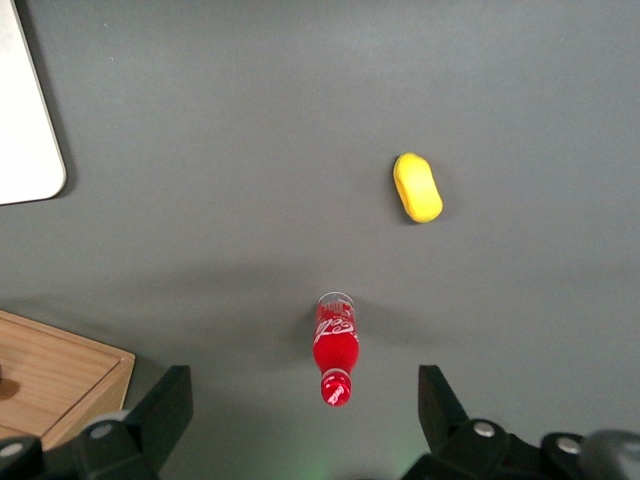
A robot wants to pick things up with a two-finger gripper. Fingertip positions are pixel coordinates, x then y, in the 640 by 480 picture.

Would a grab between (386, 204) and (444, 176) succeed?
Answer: Yes

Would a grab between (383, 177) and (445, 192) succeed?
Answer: Yes

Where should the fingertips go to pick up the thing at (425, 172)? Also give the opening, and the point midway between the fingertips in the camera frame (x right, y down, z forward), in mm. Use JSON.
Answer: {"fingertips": [[391, 195], [436, 177]], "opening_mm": 59, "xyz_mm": [110, -66, 474]}

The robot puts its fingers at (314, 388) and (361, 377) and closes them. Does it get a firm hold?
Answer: Yes

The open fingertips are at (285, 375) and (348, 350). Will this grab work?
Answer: No

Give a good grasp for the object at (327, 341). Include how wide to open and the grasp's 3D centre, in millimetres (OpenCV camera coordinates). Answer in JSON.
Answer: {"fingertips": [[311, 370], [360, 368]], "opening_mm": 50, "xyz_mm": [11, 129, 385]}

